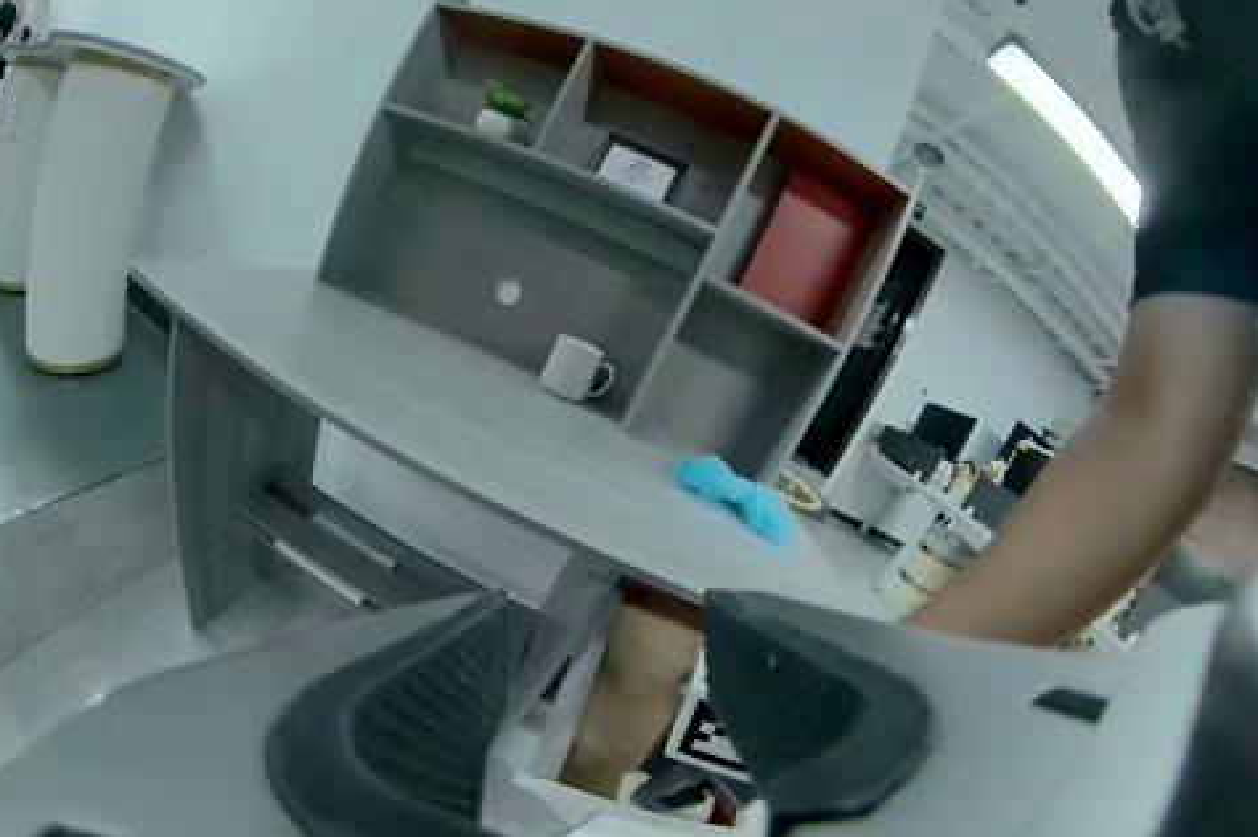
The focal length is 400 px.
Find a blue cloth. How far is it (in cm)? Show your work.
Pixel: (737, 493)
Edge pixels: (682, 460), (797, 532)
Size in pixels = √((797 − 682)² + (532 − 460)²) = 136 px
Physical size ≈ 18.6 cm
Distance from the camera = focal length × physical size / size in pixels = 400 × 18.6 / 136 = 54.7 cm
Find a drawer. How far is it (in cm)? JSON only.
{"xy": [623, 679], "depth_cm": 36.9}
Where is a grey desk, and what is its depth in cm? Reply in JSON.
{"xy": [427, 398], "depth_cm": 43.1}
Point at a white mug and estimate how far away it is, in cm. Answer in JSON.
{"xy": [576, 366], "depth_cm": 65.2}
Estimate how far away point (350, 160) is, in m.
0.728
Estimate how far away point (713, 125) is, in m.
0.629
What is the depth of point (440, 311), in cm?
76.2
